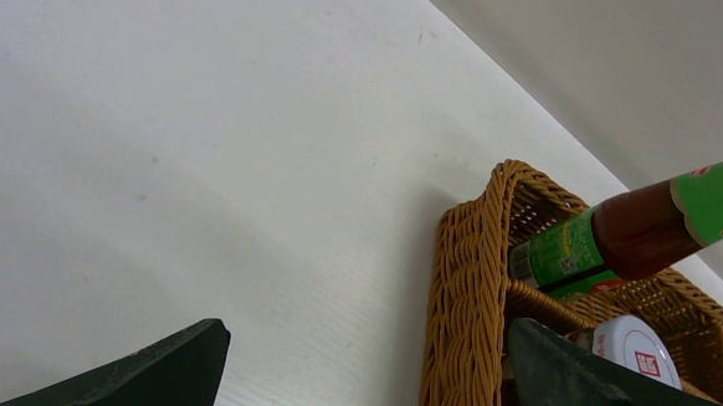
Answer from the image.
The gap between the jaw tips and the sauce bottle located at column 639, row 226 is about 0.19 m.
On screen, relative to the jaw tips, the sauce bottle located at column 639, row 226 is higher.
